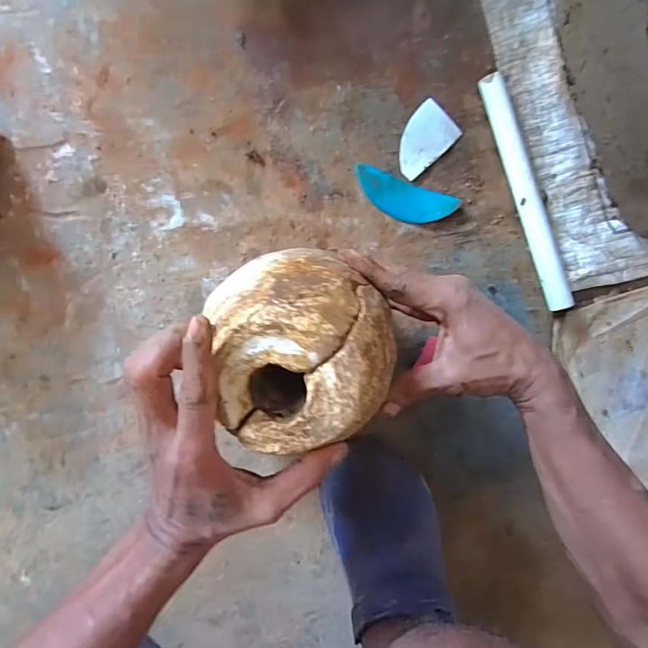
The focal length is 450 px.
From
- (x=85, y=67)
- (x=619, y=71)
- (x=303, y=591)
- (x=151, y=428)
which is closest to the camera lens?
(x=151, y=428)

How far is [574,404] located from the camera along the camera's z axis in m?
0.33

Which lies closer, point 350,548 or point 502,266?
point 350,548

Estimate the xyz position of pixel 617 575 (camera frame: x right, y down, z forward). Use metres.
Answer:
(0.203, 0.172, 0.321)

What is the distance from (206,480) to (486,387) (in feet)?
0.67

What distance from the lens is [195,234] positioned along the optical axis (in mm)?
484

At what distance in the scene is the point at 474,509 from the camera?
1.745ft

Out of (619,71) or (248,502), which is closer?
(248,502)

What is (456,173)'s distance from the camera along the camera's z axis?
0.49 m

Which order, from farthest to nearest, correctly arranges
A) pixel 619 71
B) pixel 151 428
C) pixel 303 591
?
1. pixel 303 591
2. pixel 619 71
3. pixel 151 428

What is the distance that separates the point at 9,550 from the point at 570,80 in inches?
31.11

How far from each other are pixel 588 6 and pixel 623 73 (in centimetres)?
8.1

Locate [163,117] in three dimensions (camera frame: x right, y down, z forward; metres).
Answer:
(-0.172, -0.222, 0.470)

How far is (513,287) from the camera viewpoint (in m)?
0.50

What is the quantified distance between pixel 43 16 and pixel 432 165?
1.450ft

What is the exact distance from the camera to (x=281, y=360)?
26.9 centimetres

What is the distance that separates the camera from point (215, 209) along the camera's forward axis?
1.583ft

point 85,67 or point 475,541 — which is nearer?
point 85,67

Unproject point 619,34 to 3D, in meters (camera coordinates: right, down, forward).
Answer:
(0.271, -0.266, 0.386)

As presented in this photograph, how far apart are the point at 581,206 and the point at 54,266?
0.58 m

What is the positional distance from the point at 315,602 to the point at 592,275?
0.48 m

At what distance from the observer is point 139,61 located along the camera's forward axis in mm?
465

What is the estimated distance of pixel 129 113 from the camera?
469mm
